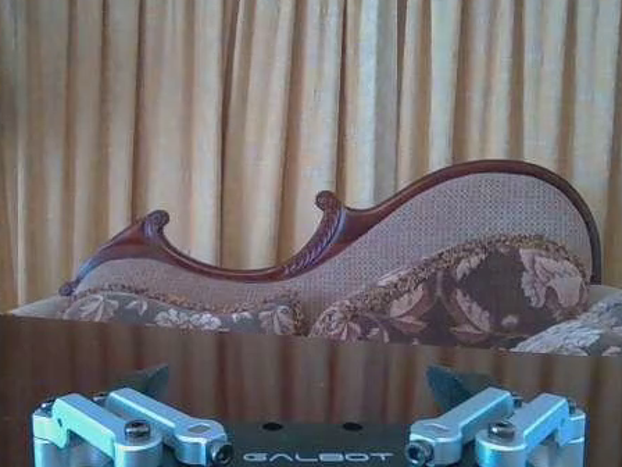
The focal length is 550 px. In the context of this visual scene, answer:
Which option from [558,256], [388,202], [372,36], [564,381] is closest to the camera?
[564,381]

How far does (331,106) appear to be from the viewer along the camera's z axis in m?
2.21

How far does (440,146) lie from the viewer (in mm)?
2217

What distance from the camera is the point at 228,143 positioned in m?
2.28

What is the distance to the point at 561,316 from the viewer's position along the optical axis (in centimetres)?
137.0

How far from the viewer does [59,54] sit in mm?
2319

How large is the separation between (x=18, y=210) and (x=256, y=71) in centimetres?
121.8

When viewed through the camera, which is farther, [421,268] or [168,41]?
[168,41]

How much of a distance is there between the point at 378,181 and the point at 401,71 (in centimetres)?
45.3

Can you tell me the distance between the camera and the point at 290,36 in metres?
2.24

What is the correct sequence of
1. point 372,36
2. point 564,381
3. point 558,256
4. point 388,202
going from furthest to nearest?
point 372,36
point 388,202
point 558,256
point 564,381

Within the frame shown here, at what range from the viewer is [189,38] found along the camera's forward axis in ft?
7.49

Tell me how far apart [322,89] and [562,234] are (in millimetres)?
1085

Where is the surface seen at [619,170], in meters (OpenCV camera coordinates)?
(1.182, -0.242, 2.167)

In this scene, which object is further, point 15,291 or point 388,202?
point 15,291

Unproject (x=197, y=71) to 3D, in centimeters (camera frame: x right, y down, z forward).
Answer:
(-47.8, -68.2, 227.8)

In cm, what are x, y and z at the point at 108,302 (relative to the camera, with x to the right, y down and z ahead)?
(-58.3, 19.8, 152.4)

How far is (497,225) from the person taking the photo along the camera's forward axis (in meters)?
1.61

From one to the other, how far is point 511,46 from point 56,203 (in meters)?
2.02

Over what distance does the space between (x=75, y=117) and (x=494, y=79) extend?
176.2 cm

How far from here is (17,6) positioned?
231.7cm

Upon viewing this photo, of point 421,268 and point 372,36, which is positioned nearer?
point 421,268

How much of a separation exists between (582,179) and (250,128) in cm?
132.9
